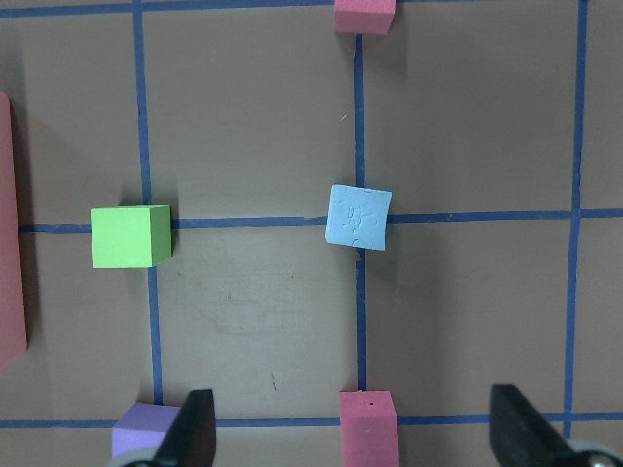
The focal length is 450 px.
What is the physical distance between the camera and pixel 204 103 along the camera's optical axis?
1.637 feet

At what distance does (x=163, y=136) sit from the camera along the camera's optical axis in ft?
1.652

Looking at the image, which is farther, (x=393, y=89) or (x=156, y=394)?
(x=156, y=394)

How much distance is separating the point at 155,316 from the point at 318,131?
28.3 cm

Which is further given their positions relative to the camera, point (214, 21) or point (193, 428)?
point (214, 21)

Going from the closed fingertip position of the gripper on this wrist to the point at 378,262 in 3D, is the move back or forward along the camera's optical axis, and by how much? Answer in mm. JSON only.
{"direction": "forward", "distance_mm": 353}

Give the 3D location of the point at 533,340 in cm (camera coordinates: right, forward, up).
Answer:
(25.2, 51.8, -12.0)

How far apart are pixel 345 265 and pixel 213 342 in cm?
17.8

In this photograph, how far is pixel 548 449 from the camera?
0.110m

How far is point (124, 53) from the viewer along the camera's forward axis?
495 millimetres

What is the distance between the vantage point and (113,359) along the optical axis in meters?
0.530

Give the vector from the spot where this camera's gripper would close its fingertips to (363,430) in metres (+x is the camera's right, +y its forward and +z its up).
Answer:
(0.040, 0.316, -0.149)

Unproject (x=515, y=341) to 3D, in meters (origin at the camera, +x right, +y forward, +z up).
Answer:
(0.231, 0.519, -0.122)

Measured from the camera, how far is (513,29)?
19.13 inches

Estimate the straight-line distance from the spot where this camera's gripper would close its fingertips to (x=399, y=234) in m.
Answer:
0.364

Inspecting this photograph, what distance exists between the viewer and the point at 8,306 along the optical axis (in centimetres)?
49.4

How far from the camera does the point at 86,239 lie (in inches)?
20.33

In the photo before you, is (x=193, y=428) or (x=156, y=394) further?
(x=156, y=394)

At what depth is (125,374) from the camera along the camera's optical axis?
0.531 m

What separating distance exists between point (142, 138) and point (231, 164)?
0.103 meters

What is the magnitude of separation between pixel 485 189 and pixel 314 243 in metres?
0.199

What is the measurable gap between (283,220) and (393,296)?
153 mm

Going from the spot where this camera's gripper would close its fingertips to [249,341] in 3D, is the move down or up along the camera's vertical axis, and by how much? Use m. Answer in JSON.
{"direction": "down", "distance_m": 0.067}

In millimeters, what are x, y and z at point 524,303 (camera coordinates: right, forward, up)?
(239, 514, -77)

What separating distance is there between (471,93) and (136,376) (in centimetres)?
49.9
